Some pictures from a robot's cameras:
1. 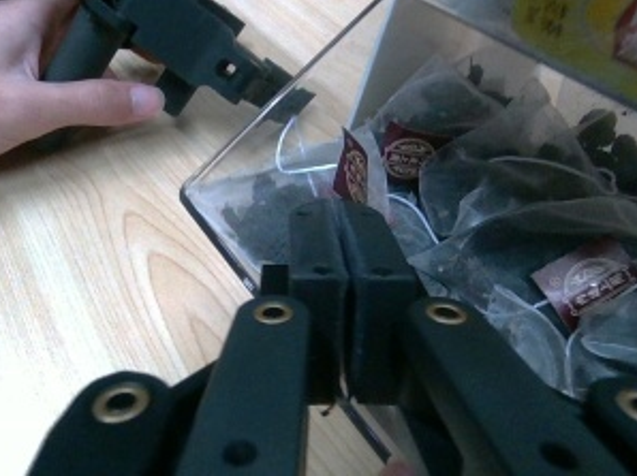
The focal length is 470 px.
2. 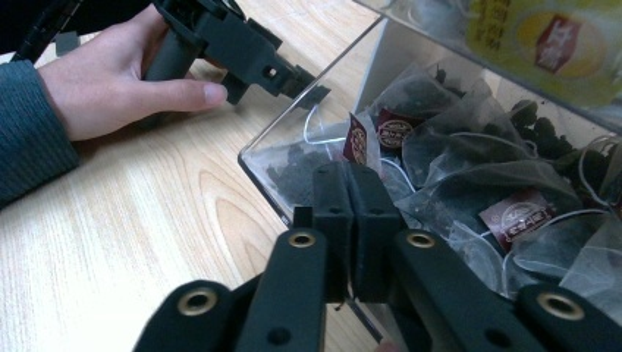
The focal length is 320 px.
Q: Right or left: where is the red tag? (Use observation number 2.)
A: right
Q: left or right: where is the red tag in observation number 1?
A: right
